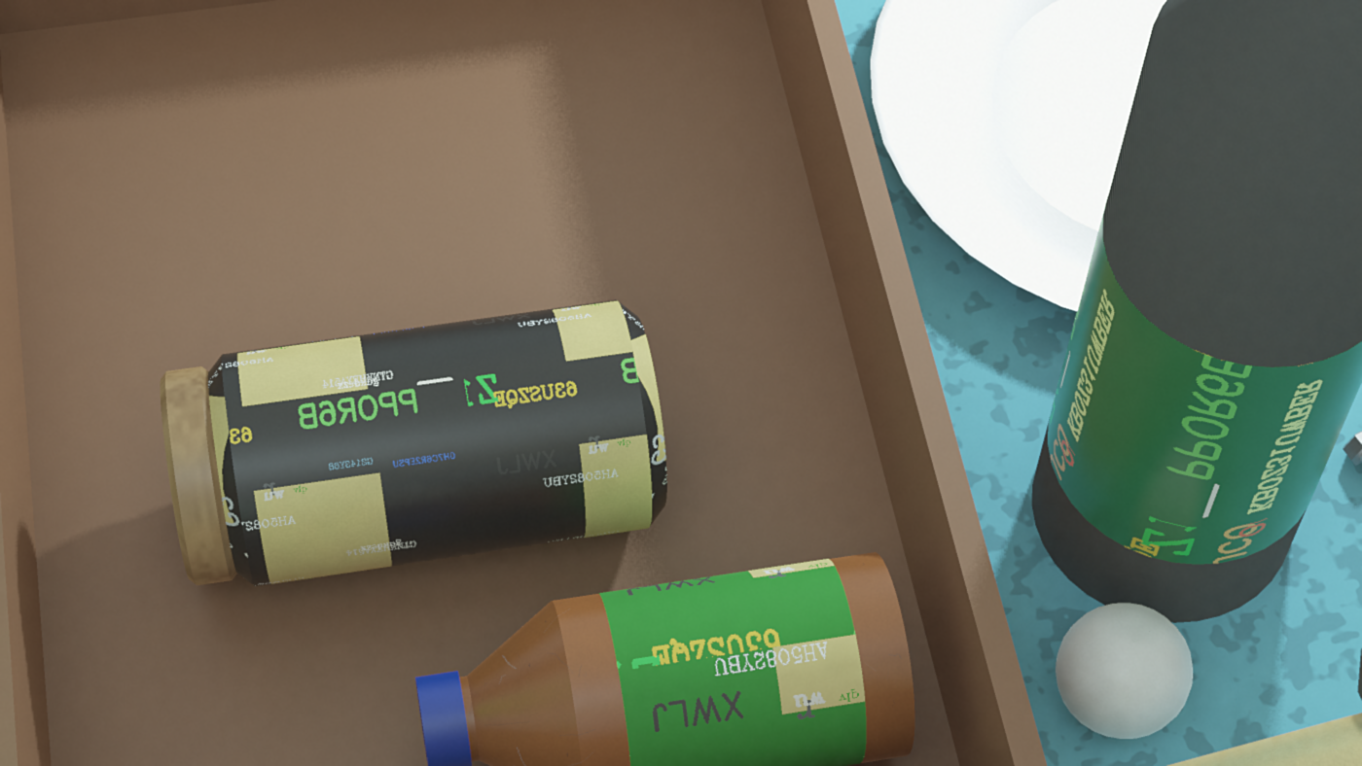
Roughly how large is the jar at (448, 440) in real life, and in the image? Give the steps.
True span ~ 15.2 cm
Edge pixels: (169, 480), (659, 410)
Apparent span = sqrt((659 - 169)**2 + (480 - 410)**2) = 495 px
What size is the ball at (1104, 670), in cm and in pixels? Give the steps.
True span ~ 4.2 cm
Edge pixels: (1056, 670), (1192, 670)
Apparent span = 1192 - 1056 = 136 px
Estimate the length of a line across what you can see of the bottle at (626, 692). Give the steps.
True span ~ 14.7 cm
Edge pixels: (421, 722), (908, 652)
Apparent span = sqrt((908 - 421)**2 + (722 - 652)**2) = 492 px
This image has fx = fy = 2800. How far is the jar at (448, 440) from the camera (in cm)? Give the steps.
Distance from the camera = focal length * true span / apparent span = 2800 * 15.2 / 495 = 86.0 cm
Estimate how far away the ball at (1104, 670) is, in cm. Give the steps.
Distance from the camera = focal length * true span / apparent span = 2800 * 4.2 / 136 = 86.5 cm
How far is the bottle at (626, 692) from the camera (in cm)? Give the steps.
Distance from the camera = focal length * true span / apparent span = 2800 * 14.7 / 492 = 83.7 cm
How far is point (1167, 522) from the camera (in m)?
0.87
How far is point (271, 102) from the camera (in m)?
1.02
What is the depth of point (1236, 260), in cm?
75.0
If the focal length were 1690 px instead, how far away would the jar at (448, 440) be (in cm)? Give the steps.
Distance from the camera = focal length * true span / apparent span = 1690 * 15.2 / 495 = 51.9 cm
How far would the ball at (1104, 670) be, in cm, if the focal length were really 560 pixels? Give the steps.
Distance from the camera = focal length * true span / apparent span = 560 * 4.2 / 136 = 17.3 cm
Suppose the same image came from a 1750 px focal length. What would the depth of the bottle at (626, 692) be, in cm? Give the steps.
Distance from the camera = focal length * true span / apparent span = 1750 * 14.7 / 492 = 52.3 cm
